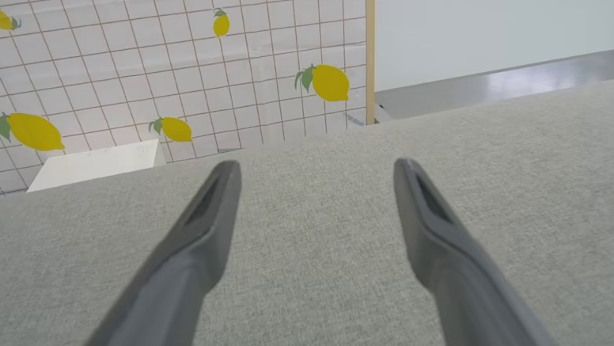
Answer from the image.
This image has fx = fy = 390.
> Checking: how far is the point at (489, 344) from my camera right now, in centimeters?
around 7.0 cm
> How far does the point at (172, 185) lie from the point of view of this shot, in centimeters?
around 28.0 cm
> If you measured straight from the point at (489, 344) to the point at (172, 185) with a ruler, what would you get, in centimeters?
around 24.8 cm
> how much further back is the point at (441, 69) compared to the point at (96, 81)
I need it in centimeters.
around 37.0 cm
> Determine whether the point at (325, 283) is positioned at a distance of less than 10 cm from the camera. True or false?
false
> Taking depth into account, what's the distance between the point at (179, 264) and the point at (441, 69), in centimeters?
around 112.5 cm
> Distance from camera to the point at (367, 77): does it exceed 200 cm? True or false?
false
> Need depth of the point at (179, 264) from the camera. I need it in centimeters.
around 7.7 cm
